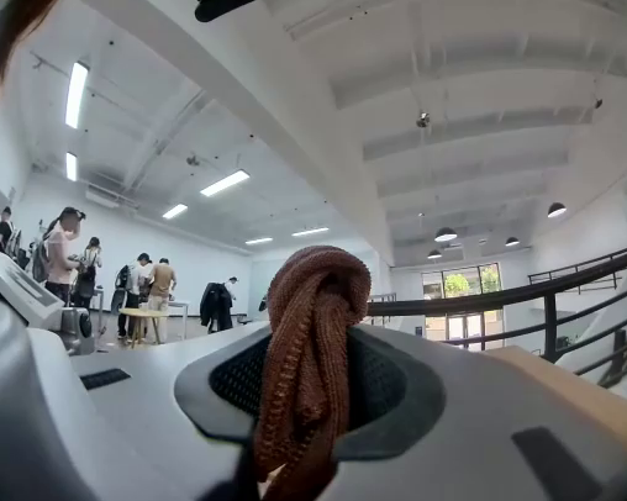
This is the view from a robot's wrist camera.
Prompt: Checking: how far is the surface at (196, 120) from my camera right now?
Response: Measured from the camera, the surface at (196, 120) is 266 cm away.

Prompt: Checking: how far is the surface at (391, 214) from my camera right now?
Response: Measured from the camera, the surface at (391, 214) is 605 cm away.

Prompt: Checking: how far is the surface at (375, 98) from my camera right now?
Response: Measured from the camera, the surface at (375, 98) is 234 cm away.

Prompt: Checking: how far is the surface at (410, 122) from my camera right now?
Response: Measured from the camera, the surface at (410, 122) is 282 cm away.

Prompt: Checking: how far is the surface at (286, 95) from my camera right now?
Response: Measured from the camera, the surface at (286, 95) is 128 cm away.

